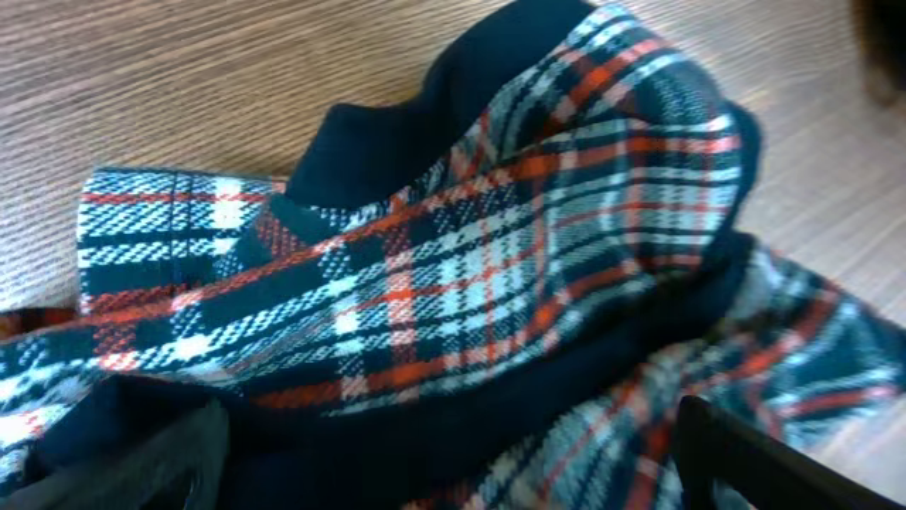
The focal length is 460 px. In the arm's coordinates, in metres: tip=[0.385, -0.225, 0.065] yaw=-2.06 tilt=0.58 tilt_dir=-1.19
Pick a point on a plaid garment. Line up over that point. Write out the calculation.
Plaid garment: pixel (391, 299)
Where the gripper would land: (408, 381)
Offset right in the picture ≈ -0.004 m
Offset up in the picture ≈ 0.022 m
Picture right, in the arm's axes = (cos(yaw), sin(yaw)) = (cos(-2.06), sin(-2.06)) = (-0.470, -0.883)
Picture up, in the arm's axes = (-sin(yaw), cos(yaw)) = (0.883, -0.470)
Move = offset right × picture right + offset up × picture up = -0.004 × (-0.470, -0.883) + 0.022 × (0.883, -0.470) = (0.021, -0.007) m
New position = tip + move = (0.385, -0.225) + (0.021, -0.007) = (0.406, -0.232) m
Distance to move = √(0.021² + (-0.007)²) = 0.022 m
Lined up before moving (within 0.02 m)? 0.022 ≥ 0.02, so no
